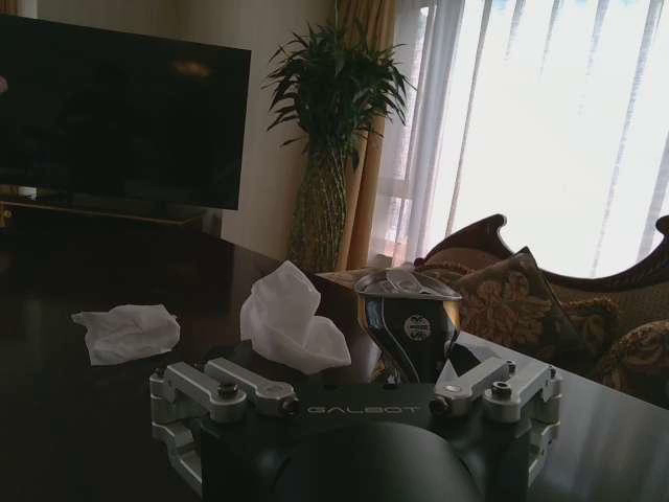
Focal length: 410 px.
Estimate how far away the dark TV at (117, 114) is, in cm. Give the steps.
True span ≈ 90.5 cm
Edge pixels: (108, 196), (128, 33)
Span in the image = √((128 − 108)² + (196 − 33)²) = 164 px
Distance = focal length × true span / span in the image = 410 × 90.5 / 164 = 226.2 cm
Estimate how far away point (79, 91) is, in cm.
224.7
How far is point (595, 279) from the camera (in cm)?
141.6
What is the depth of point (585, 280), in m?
1.425
